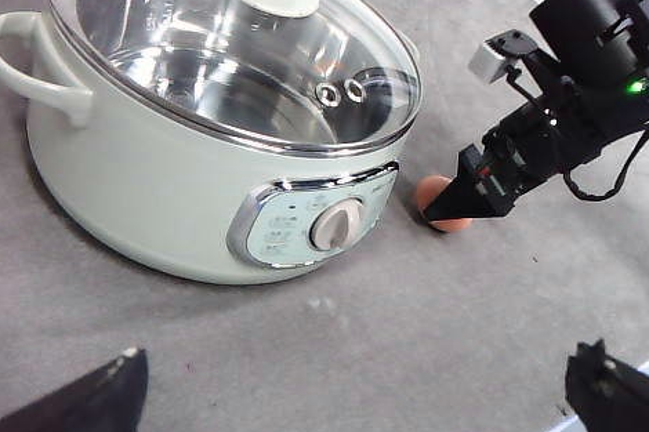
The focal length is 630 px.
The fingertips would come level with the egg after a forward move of 41.6 centimeters.
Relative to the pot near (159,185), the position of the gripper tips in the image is lower.
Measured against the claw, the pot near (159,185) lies left.
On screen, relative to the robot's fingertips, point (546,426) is lower.
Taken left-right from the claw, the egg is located 6.5 centimeters to the right.
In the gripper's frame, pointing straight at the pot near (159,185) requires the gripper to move down.
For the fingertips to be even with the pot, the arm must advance 21.9 centimeters.
